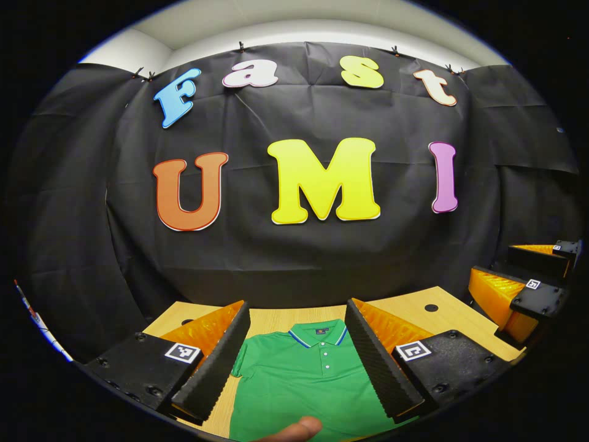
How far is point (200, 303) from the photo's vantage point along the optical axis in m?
0.624

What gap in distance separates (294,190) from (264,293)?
39.4 centimetres

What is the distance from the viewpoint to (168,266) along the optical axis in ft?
1.923

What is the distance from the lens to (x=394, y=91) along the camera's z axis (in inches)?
22.73

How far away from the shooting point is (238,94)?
0.577m

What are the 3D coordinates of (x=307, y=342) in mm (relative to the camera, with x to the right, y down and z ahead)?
(33, 366, 429)

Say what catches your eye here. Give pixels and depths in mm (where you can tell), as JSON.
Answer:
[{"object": "black wall", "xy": [302, 257], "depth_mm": 593}, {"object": "wooden tabletop", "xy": [443, 313], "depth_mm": 432}, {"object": "green shirt", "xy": [302, 380]}]

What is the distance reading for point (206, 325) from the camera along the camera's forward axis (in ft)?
0.325

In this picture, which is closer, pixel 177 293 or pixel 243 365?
pixel 243 365

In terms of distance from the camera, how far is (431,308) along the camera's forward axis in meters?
0.475

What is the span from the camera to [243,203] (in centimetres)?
59.1

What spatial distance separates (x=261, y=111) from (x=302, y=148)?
22.3cm

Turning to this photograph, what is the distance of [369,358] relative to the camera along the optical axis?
7.6cm

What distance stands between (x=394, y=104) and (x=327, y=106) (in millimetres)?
298

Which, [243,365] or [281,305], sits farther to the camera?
[281,305]

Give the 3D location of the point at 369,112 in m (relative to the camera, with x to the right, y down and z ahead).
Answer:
(0.274, -0.458, 0.585)
